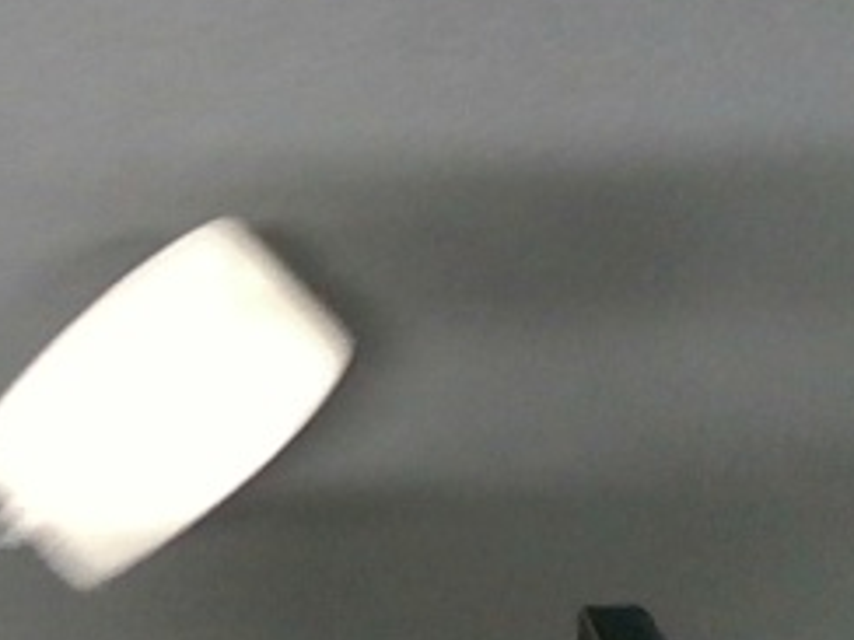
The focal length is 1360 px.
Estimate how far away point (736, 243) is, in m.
0.256
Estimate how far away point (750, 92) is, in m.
0.252
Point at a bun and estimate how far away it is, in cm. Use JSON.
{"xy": [155, 403], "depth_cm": 23.1}
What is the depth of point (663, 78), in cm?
25.2
